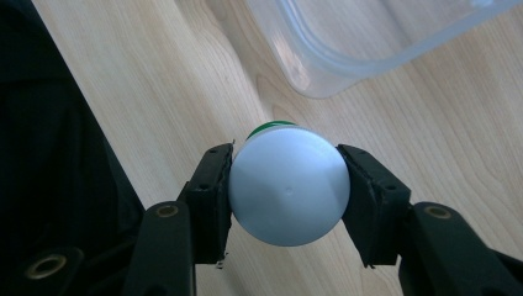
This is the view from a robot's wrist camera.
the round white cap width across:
0.039 metres.
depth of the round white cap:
0.085 metres.
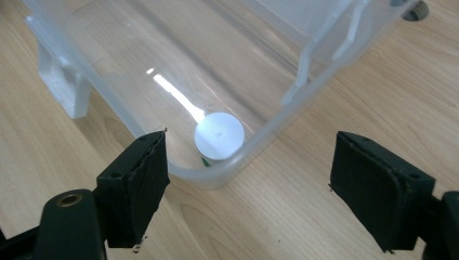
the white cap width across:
0.040 metres.
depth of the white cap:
0.188 metres.
